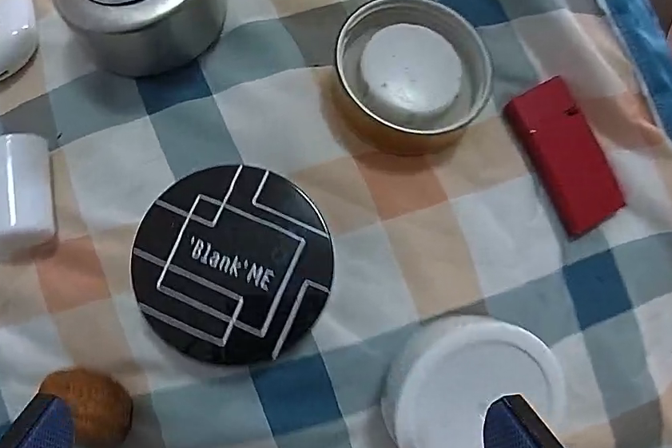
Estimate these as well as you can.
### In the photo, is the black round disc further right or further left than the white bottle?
right

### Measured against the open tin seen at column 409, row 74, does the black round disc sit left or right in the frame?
left

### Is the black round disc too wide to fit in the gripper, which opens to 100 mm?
no

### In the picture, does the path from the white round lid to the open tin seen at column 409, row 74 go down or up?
up

